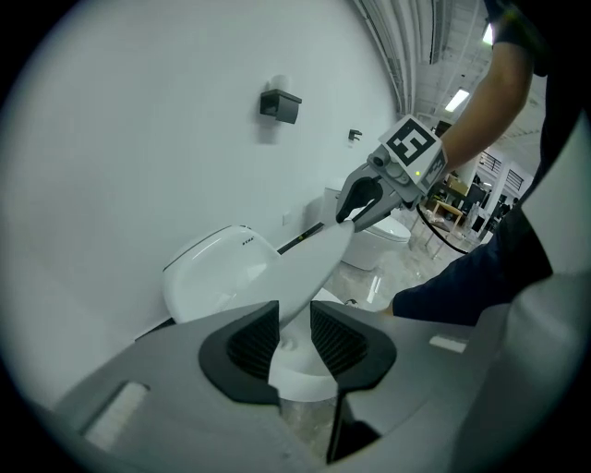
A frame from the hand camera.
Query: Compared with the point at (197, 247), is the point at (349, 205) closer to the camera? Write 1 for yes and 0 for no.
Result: 1
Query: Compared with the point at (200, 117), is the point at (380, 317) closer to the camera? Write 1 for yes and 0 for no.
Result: 1
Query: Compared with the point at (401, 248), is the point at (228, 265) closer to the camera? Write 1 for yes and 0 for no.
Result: 1
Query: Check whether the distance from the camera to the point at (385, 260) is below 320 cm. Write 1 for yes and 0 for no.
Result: 1
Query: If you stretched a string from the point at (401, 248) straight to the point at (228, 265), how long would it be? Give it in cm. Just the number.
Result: 112.1
